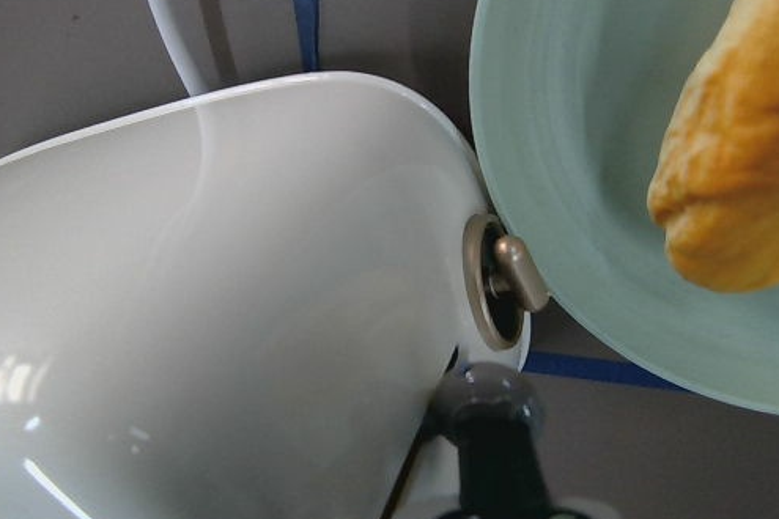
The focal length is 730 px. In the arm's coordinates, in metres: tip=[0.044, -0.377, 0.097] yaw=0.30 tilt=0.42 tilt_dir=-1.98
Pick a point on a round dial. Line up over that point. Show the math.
Round dial: at (501, 283)
Where the gripper would land: (546, 296)
Error right in the picture ≈ -0.010 m
Error up in the picture ≈ 0.016 m
Picture right, in the arm's axes = (cos(yaw), sin(yaw)) = (cos(0.30), sin(0.30)) = (0.955, 0.296)
Picture up, in the arm's axes = (-sin(yaw), cos(yaw)) = (-0.296, 0.955)
Move = error right × picture right + error up × picture up = -0.010 × (0.955, 0.296) + 0.016 × (-0.296, 0.955) = (-0.014, 0.012) m
Target = tip + move = (0.044, -0.377) + (-0.014, 0.012) = (0.030, -0.365) m
Distance to move = √((-0.014)² + 0.012²) = 0.018 m
Lined up to begin with (within 0.02 m)? 0.018 < 0.02, so yes
